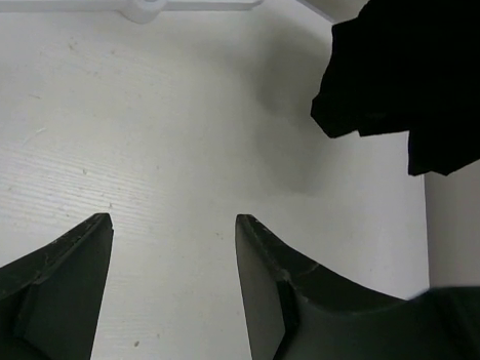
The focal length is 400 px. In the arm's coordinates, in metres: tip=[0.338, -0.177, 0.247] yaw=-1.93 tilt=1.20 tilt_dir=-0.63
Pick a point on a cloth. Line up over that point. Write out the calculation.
Cloth: pixel (425, 65)
Spot straight below the gripper: (33, 251)
Offset right in the image ≈ 0.301 m
Offset up in the image ≈ 0.173 m
Image right, in the arm's axes = (cos(yaw), sin(yaw)) = (cos(-1.93), sin(-1.93)) = (-0.352, -0.936)
Image up, in the arm's axes = (-sin(yaw), cos(yaw)) = (0.936, -0.352)
Move = offset right × image right + offset up × image up = 0.301 × (-0.352, -0.936) + 0.173 × (0.936, -0.352) = (0.056, -0.343) m
Goal = tip + move = (0.338, -0.177) + (0.056, -0.343) = (0.394, -0.520) m
Distance to move = √(0.056² + (-0.343)²) = 0.348 m
Lined up to begin with (within 0.02 m)? 0.348 ≥ 0.02, so no
